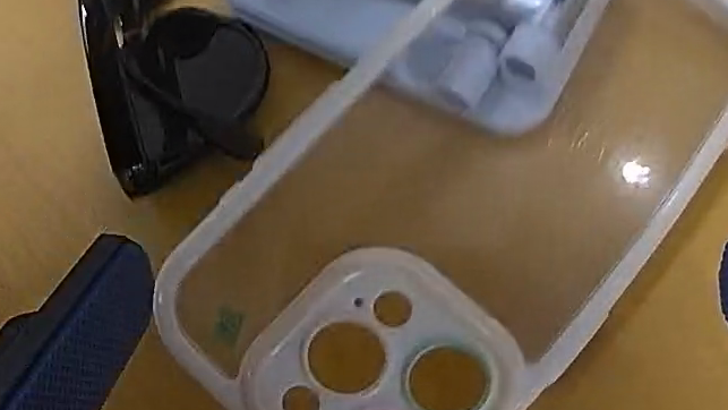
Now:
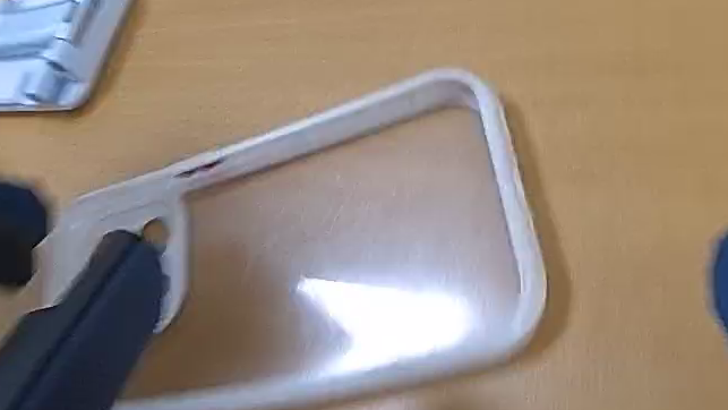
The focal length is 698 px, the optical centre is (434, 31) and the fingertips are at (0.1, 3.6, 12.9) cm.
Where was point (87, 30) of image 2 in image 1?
[575, 22]
